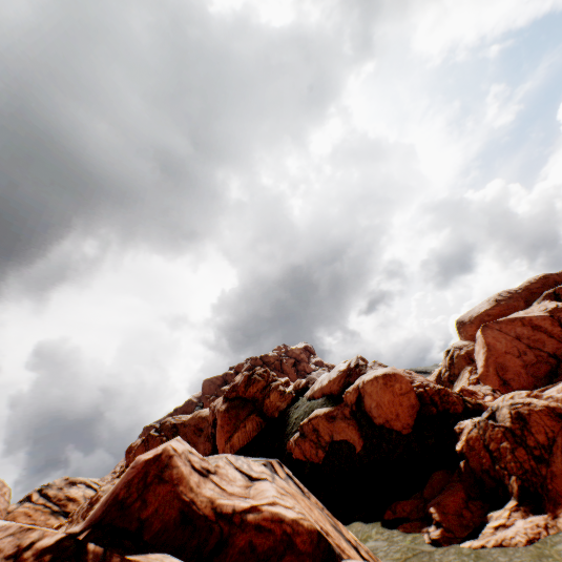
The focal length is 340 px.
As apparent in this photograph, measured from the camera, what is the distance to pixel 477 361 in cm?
5627

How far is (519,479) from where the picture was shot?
18.3m

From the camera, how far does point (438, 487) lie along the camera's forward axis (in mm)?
21852

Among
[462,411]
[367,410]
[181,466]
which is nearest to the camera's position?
[181,466]

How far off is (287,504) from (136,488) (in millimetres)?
4930

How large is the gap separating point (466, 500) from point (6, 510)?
84256 mm

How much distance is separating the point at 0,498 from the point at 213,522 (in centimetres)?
8333

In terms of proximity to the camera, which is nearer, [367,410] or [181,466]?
[181,466]

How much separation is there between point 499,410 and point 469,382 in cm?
4243

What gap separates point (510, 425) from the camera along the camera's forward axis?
66.6ft

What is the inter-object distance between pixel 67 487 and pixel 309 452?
69749mm

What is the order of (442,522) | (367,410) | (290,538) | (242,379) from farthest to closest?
1. (242,379)
2. (367,410)
3. (442,522)
4. (290,538)

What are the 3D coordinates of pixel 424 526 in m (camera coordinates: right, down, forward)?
(8.08, 13.91, 18.85)

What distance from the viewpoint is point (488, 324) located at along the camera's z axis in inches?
2142

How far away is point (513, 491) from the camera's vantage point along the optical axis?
18.3 meters

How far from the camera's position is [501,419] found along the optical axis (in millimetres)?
21206

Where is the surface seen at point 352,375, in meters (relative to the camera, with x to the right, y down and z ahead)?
(7.39, 9.98, 35.01)

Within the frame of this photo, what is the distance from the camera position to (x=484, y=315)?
6457cm

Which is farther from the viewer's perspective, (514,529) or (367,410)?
(367,410)

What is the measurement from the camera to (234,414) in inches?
1805

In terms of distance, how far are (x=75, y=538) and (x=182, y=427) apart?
59.0m

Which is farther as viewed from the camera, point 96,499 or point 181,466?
point 96,499

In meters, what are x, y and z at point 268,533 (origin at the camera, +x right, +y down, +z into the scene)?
(-0.38, 7.39, 9.68)
